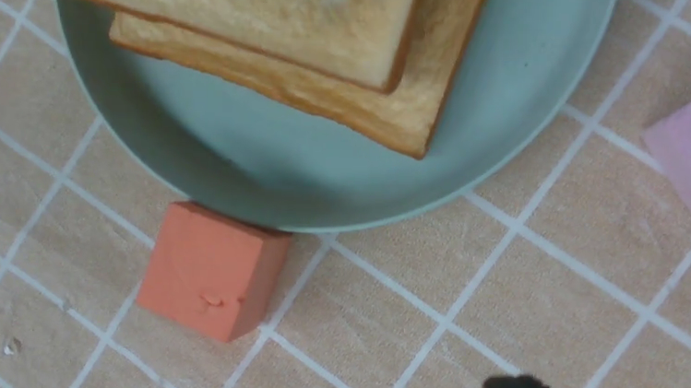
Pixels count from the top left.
Operator: Camera distance of point <195, 77>? No need to be exact.
Robot: About 298 millimeters
Operator: Camera distance of point <663, 75>? No need to be exact.
Robot: About 274 millimeters
Operator: Camera distance of point <240, 343>? No need to be exact.
Robot: About 294 millimeters
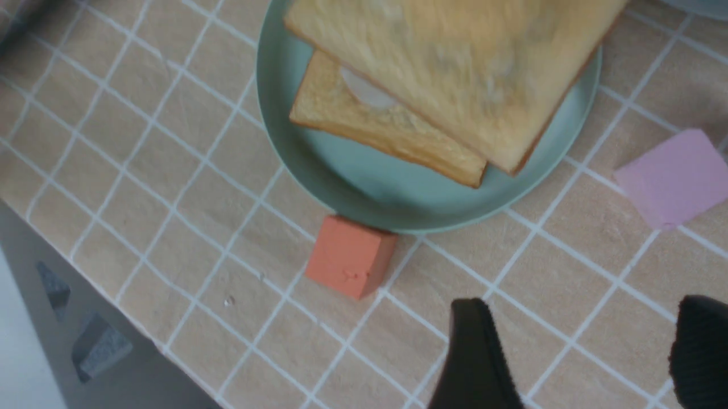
Operator: Camera distance of point <88, 138>? No need to be exact.
Robot: About 357 millimeters
Operator: Camera distance of point <690, 346>? No need to be exact.
Robot: About 105 millimeters
Operator: Camera distance of point <551, 142>? No need to be exact.
Robot: About 268 millimeters
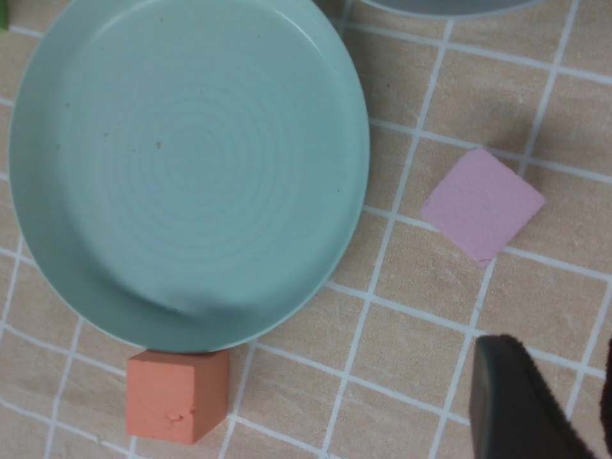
Operator: Camera distance of point <549, 78>? No need to be exact.
Robot: About 246 millimeters
Operator: Camera distance of point <565, 305>? No need to be exact.
Robot: About 244 millimeters
Operator: Camera distance of point <514, 261>? No need to be exact.
Robot: About 250 millimeters
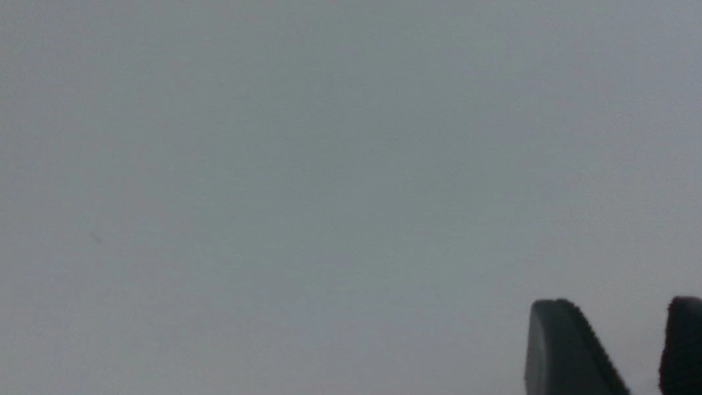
Operator: Camera distance of point <541, 342>? No need to be exact.
Robot: About 96 millimeters
Operator: Camera distance of point <443, 272>? No need to be exact.
Robot: About 344 millimeters
Operator: Camera distance of point <662, 131>? No need to be exact.
Robot: About 334 millimeters
